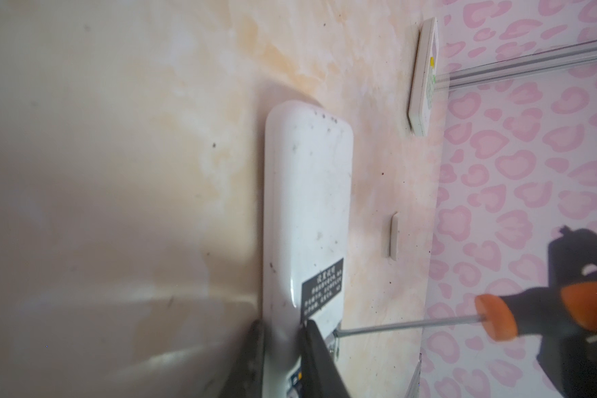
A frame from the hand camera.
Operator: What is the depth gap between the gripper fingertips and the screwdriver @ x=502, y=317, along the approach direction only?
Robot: Around 0.005 metres.
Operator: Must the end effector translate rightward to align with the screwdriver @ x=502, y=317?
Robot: Yes.
